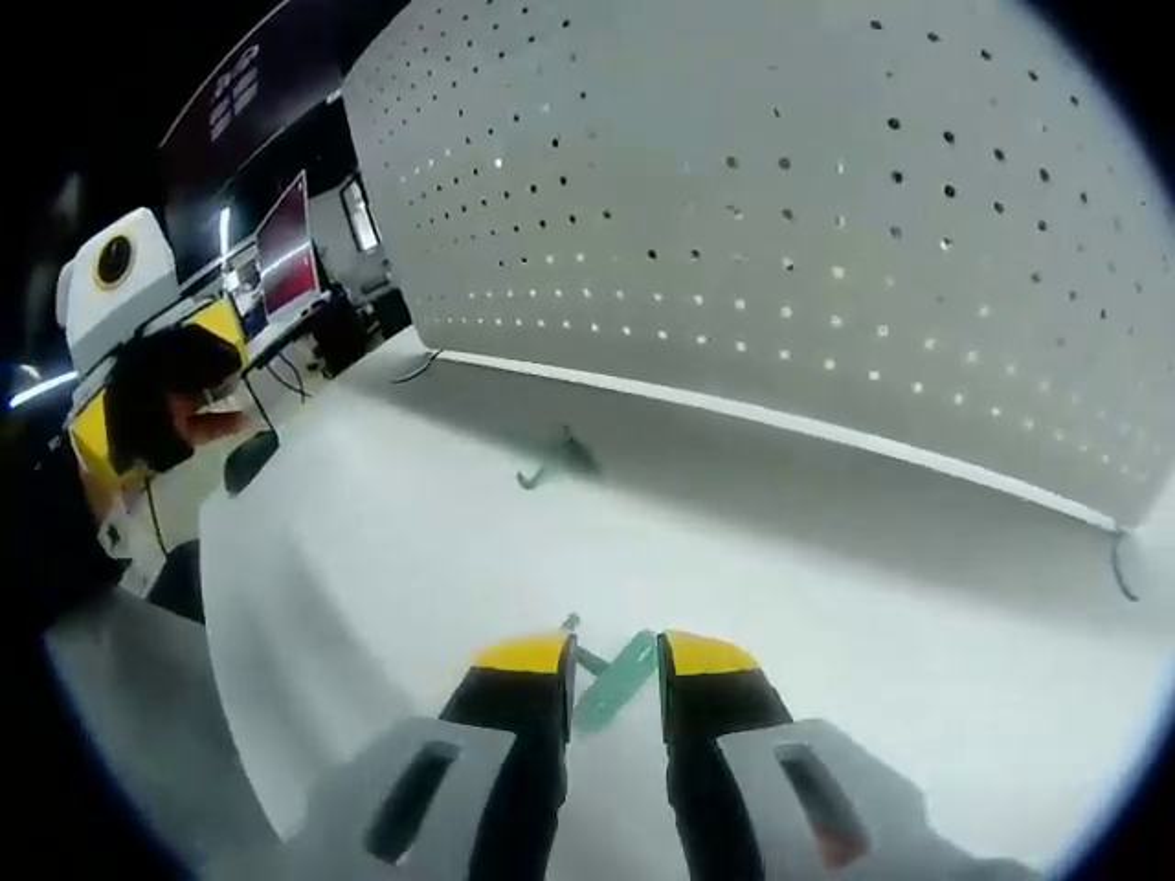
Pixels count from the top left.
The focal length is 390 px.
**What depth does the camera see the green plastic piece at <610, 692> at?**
As far as I can tell, the green plastic piece at <610, 692> is 128 mm from the camera.

